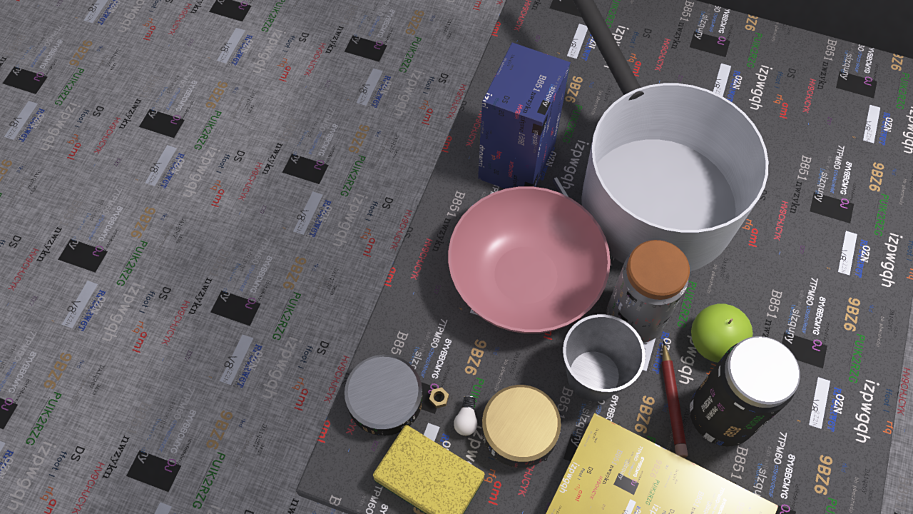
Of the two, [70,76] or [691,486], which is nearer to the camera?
[691,486]

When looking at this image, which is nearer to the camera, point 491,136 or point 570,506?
point 570,506

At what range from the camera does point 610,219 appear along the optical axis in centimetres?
105.0

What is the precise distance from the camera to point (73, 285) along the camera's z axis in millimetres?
1963

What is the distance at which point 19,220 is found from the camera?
2.030 meters

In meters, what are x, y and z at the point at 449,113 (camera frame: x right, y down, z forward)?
(-0.016, -0.338, 2.163)

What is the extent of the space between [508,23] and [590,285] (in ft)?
1.369

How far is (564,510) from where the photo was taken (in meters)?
0.945

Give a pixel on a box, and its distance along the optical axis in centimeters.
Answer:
(521, 117), 100.6 centimeters

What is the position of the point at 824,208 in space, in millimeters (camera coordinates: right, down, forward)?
(460, -61, 1144)

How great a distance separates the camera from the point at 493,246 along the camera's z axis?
1.110 metres

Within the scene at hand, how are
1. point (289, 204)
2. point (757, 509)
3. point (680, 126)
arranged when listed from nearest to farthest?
point (757, 509) < point (680, 126) < point (289, 204)

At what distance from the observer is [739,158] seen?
1.110 meters

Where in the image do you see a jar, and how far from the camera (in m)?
(650,287), 0.943 m

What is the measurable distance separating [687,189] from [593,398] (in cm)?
31.0

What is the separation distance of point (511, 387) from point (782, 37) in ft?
2.116

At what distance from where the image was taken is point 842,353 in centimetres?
105.9

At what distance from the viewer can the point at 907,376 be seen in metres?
1.884

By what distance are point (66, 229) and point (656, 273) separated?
1514 millimetres
